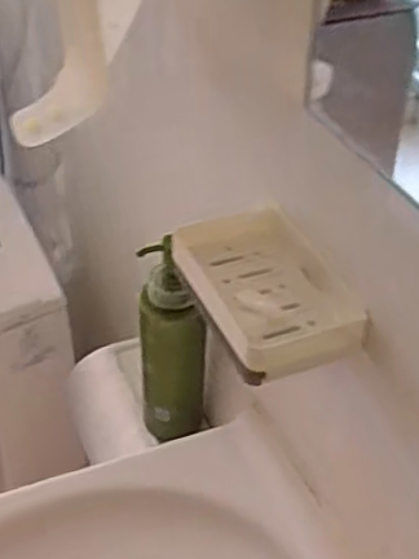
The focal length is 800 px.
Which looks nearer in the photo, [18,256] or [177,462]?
[177,462]

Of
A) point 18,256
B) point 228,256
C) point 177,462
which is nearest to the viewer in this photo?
point 228,256

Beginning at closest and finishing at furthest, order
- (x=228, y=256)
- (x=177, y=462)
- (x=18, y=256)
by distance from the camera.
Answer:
(x=228, y=256)
(x=177, y=462)
(x=18, y=256)

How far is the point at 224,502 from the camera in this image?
668mm

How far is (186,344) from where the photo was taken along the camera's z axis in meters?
0.763

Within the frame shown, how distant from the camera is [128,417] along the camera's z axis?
2.977 feet

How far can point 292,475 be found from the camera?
2.192ft

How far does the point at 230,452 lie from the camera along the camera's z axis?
688mm

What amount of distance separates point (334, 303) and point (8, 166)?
1476 millimetres

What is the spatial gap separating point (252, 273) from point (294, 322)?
0.058 metres

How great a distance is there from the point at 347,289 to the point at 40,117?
0.920ft

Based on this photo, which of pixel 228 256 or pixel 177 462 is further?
pixel 177 462

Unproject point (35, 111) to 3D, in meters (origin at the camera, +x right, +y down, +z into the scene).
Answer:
(-0.134, -0.128, 0.646)

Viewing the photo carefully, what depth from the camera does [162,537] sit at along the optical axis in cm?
65.2

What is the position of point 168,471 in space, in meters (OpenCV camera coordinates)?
(-0.035, 0.166, 0.683)

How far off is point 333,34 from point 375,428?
0.968 metres

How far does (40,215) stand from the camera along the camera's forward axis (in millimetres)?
1986

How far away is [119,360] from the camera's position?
3.157 feet

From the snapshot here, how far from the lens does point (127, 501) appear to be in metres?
0.665

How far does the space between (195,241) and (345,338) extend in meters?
0.149

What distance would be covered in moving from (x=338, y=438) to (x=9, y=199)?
32.27 inches

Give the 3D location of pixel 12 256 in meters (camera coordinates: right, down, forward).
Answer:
(-0.303, -0.032, 1.259)
